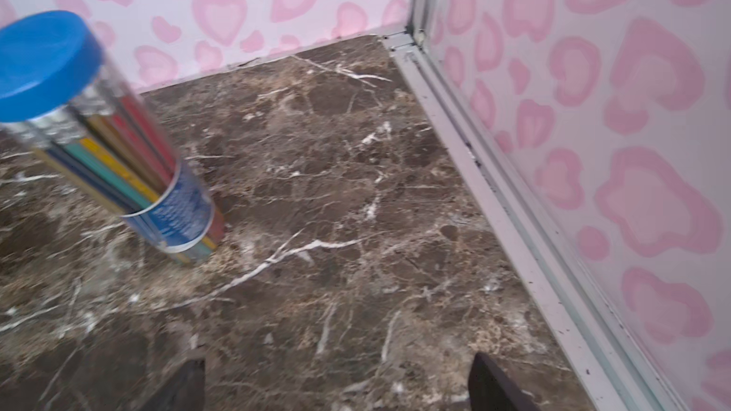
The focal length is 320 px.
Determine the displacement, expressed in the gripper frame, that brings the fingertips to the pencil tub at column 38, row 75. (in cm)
13.9 left, 6.9 up, 9.5 forward
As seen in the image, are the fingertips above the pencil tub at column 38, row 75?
no
